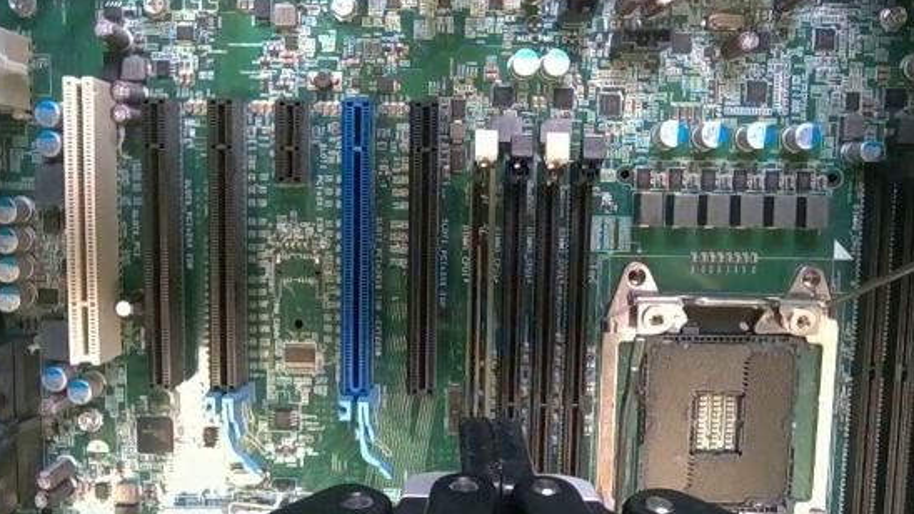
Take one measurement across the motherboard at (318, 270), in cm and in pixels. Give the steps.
Actual span ≈ 26.6 cm
Edge pixels: (1, 278), (858, 259)
Span in the image = √((858 − 1)² + (278 − 259)²) = 857 px
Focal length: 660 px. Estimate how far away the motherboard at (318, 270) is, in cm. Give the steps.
Depth = focal length × actual span / span in the image = 660 × 26.6 / 857 = 20.5 cm
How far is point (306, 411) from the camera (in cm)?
21.0
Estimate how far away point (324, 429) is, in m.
0.210
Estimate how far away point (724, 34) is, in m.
0.201
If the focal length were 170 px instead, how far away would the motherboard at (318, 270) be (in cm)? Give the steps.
Depth = focal length × actual span / span in the image = 170 × 26.6 / 857 = 5.3 cm
